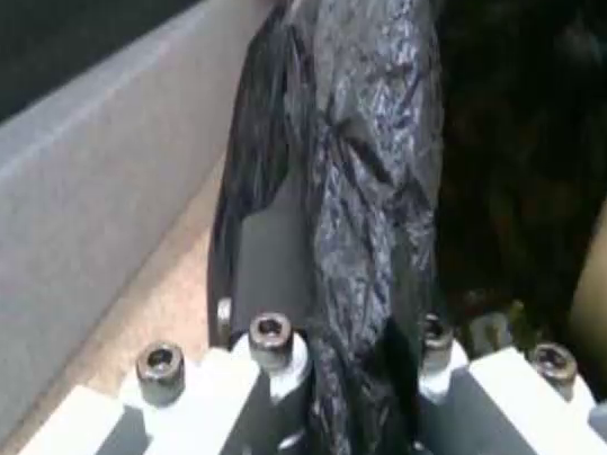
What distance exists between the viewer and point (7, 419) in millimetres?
443

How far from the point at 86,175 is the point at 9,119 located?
0.077 m

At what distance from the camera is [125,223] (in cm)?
55.2

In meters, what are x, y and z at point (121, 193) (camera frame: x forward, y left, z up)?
(0.536, 0.181, 0.026)

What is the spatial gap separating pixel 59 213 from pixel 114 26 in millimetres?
144

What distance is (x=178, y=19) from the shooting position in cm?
59.8

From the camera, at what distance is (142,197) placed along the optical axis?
0.572m

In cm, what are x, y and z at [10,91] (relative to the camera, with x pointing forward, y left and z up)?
(41.8, 23.1, 8.0)

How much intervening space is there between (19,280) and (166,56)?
0.237 m

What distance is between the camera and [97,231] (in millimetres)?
511

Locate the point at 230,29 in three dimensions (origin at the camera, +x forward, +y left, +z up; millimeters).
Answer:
(710, 97, 194)

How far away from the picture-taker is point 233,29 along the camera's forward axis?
716mm

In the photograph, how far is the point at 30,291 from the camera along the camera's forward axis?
443mm

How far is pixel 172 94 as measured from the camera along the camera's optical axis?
60.2 cm

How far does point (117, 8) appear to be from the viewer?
50.2 cm
